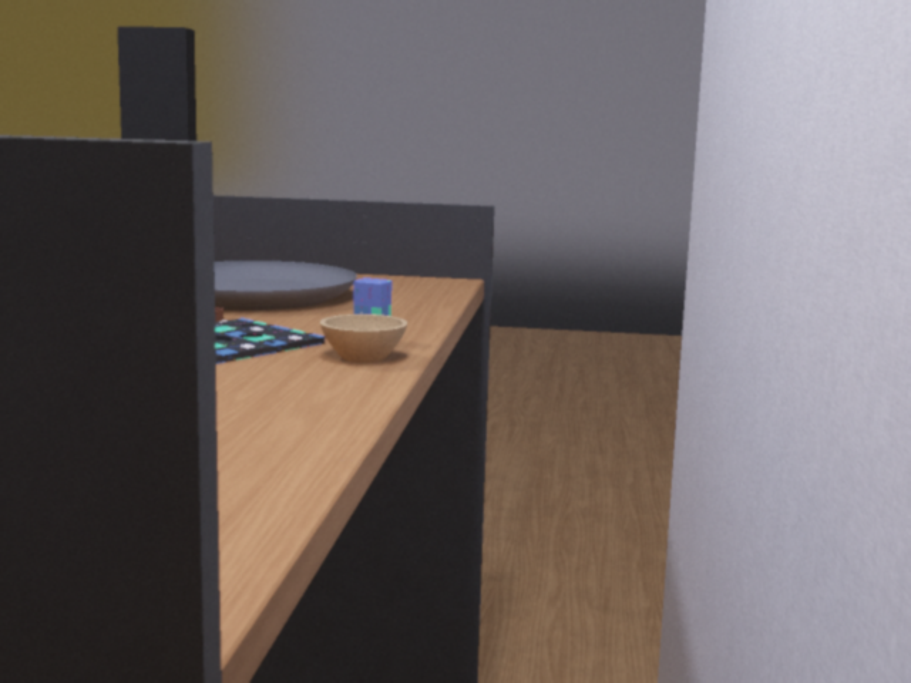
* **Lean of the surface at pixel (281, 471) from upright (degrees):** 90
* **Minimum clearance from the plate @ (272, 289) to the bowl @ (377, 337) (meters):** 0.207
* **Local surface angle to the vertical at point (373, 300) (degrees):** 0
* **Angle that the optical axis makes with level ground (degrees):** 12
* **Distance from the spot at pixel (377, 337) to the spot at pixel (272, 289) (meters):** 0.433
